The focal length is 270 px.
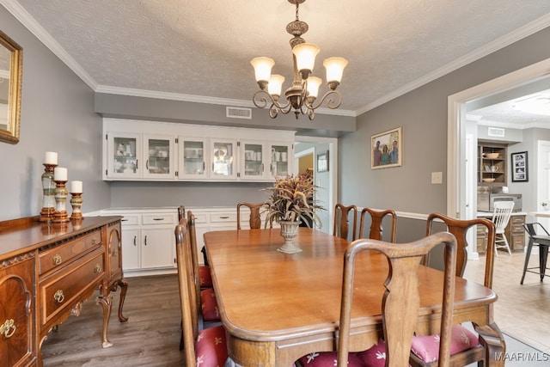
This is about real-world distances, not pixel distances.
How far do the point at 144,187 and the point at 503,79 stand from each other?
405 centimetres

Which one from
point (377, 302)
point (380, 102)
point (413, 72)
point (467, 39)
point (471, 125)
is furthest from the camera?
point (471, 125)

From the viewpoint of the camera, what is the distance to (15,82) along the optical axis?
176 centimetres

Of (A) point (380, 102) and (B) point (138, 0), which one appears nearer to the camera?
(B) point (138, 0)

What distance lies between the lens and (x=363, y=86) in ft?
10.2

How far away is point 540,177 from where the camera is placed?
510 cm

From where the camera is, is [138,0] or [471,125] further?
[471,125]

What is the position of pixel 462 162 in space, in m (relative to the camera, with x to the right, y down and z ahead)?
(1.81, -0.20, 2.56)

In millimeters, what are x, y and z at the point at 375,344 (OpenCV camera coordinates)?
(321, 514, 849)

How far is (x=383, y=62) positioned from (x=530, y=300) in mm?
2844

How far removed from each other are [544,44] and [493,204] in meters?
3.83

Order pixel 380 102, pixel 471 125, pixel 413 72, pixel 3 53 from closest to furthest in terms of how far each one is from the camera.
pixel 3 53, pixel 413 72, pixel 380 102, pixel 471 125

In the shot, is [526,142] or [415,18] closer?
[415,18]

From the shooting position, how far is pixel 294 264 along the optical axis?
4.69 feet

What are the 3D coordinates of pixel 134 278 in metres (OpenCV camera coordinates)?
(-1.78, 1.21, 3.37)

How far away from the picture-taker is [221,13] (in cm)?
181

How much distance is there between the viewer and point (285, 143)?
395cm

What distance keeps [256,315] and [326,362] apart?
15.2 inches

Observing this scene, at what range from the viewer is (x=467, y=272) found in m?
3.60

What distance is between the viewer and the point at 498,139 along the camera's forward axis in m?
5.10

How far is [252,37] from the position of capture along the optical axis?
2.10 metres

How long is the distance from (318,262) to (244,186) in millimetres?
2731

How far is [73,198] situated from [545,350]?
3.63m
